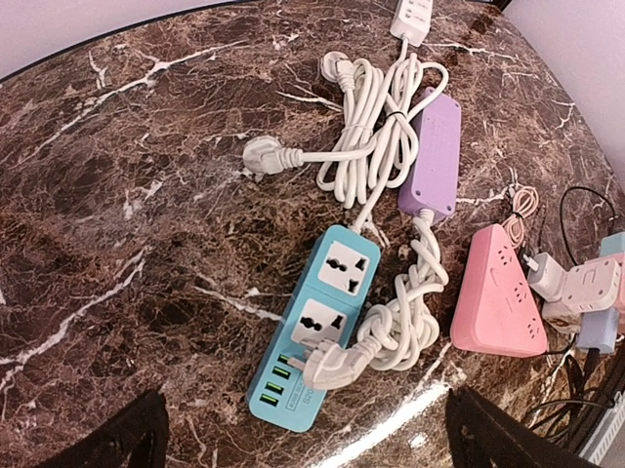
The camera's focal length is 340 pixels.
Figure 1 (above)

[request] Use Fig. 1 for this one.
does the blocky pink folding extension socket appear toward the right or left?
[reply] right
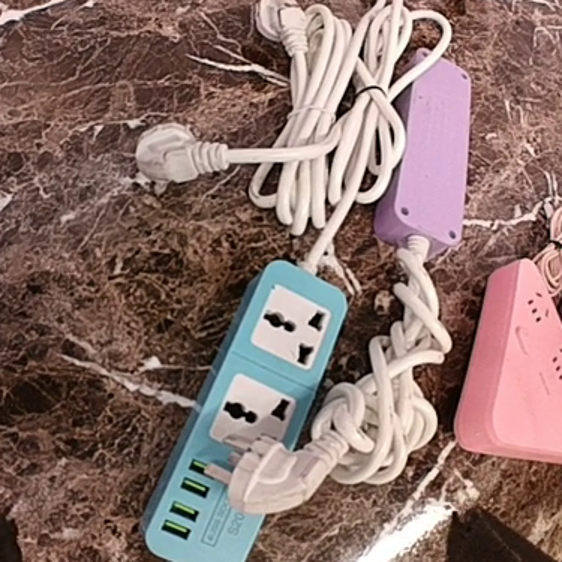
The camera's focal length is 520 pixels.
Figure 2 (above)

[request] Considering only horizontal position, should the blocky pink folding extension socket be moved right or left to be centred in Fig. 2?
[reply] left
